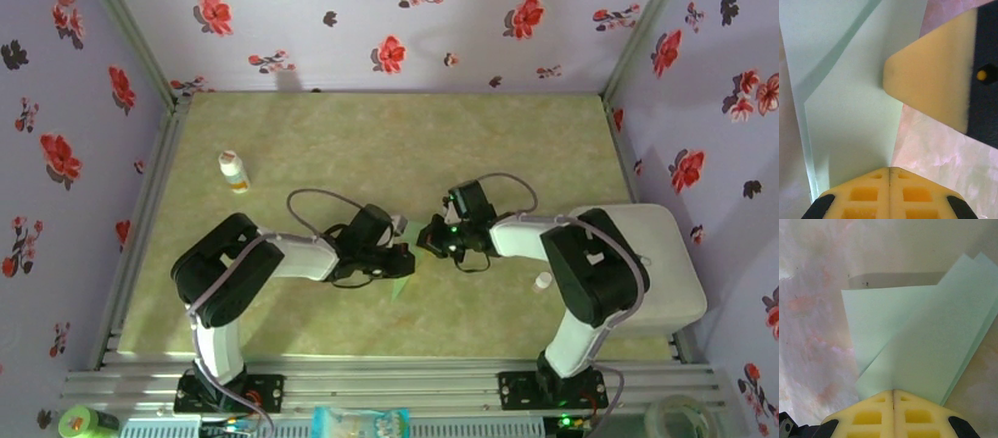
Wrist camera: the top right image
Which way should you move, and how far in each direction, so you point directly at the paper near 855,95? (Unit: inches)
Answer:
0.6 inches left / 1.6 inches up
